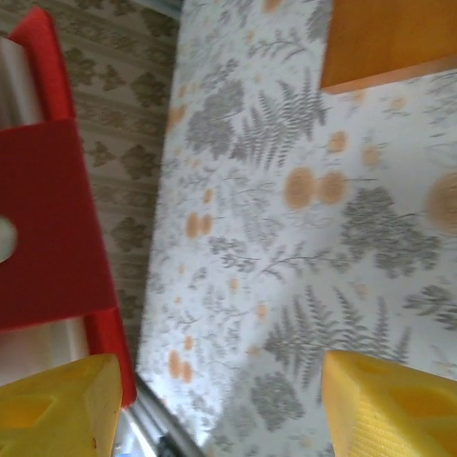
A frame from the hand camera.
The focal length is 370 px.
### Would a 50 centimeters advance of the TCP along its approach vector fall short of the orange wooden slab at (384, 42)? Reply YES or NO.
NO.

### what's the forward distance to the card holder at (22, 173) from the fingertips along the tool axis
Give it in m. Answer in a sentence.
The gripper's remaining advance to be level with the card holder at (22, 173) is 0.007 meters.

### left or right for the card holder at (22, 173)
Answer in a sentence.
To reach the card holder at (22, 173), the hand has to go left.

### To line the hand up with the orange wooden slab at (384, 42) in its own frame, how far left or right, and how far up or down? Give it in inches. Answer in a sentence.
In the gripper frame, pointing the fingers straight at the orange wooden slab at (384, 42) calls for a shift of 4.8 inches right and 3.2 inches up.

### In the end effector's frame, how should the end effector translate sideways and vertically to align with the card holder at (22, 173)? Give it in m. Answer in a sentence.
The alignment correction needed for the card holder at (22, 173) in the gripper's frame is 0.042 meters left and 0.049 meters up.

